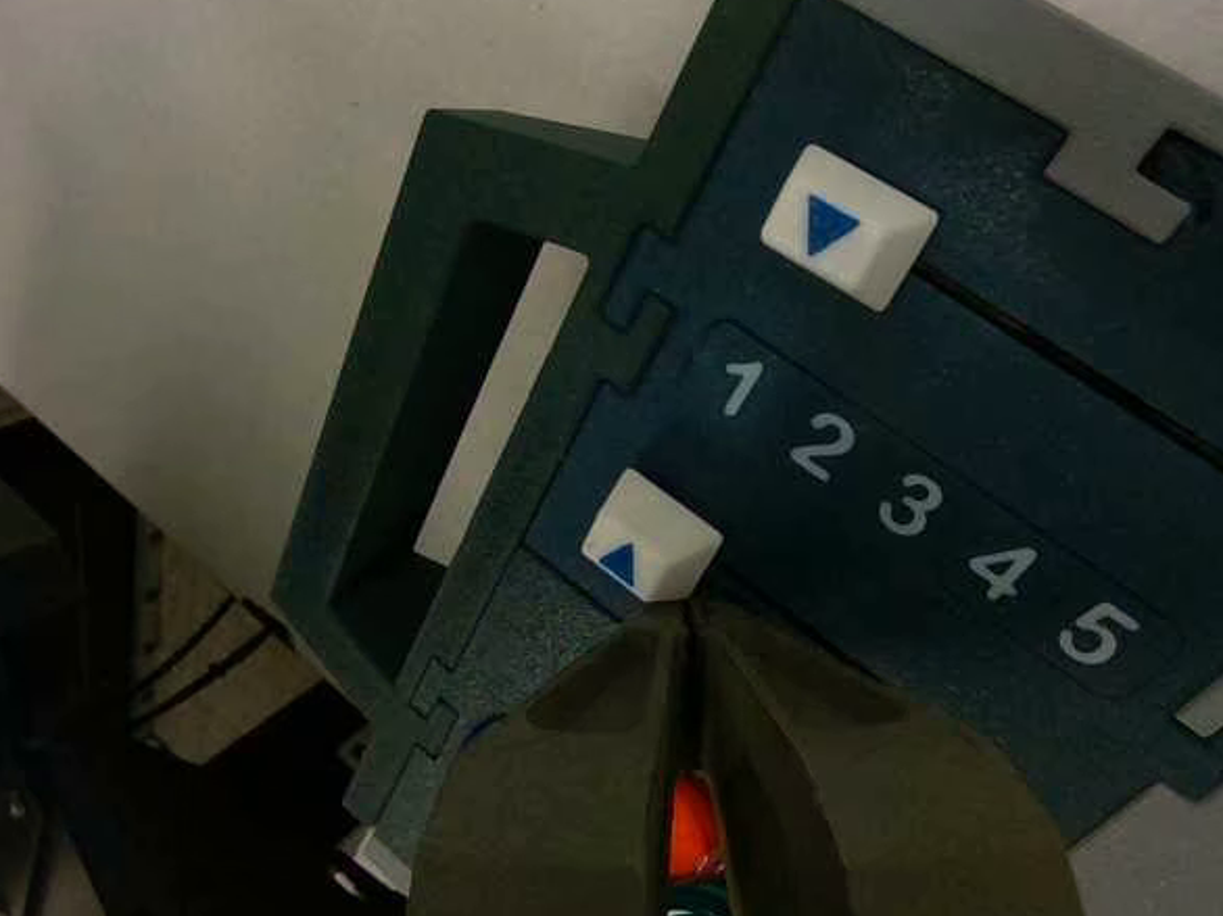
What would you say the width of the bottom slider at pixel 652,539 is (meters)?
Approximately 0.02 meters.
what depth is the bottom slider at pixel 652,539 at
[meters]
I'd say 0.14 meters.
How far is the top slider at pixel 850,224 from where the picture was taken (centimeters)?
Its depth is about 10 centimeters.
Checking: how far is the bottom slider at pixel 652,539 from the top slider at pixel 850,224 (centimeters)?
Approximately 6 centimeters.
